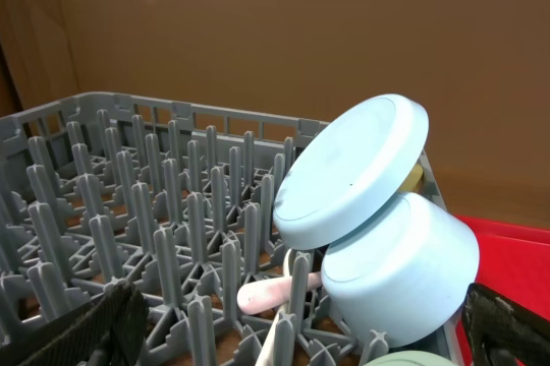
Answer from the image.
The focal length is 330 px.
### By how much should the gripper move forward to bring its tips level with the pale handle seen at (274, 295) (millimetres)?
108 mm

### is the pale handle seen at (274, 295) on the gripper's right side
no

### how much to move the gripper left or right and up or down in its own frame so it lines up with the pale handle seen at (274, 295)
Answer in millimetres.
left by 22 mm, down by 105 mm

